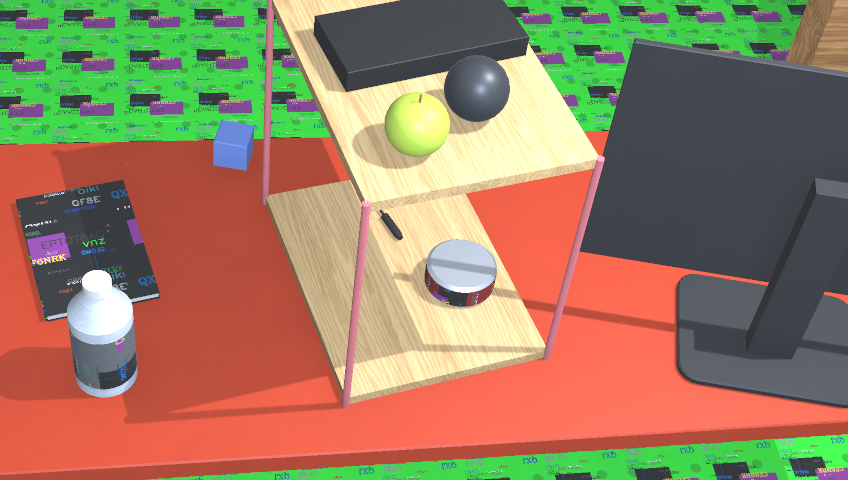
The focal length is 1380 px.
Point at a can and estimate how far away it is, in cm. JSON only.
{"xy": [460, 273], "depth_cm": 163.8}
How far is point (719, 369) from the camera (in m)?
1.629
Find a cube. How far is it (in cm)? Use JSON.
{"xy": [233, 145], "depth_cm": 175.4}
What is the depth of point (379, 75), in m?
1.419
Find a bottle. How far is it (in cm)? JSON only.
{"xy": [102, 337], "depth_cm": 144.9}
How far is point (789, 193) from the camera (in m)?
1.495
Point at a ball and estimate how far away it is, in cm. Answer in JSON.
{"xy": [476, 88], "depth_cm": 135.9}
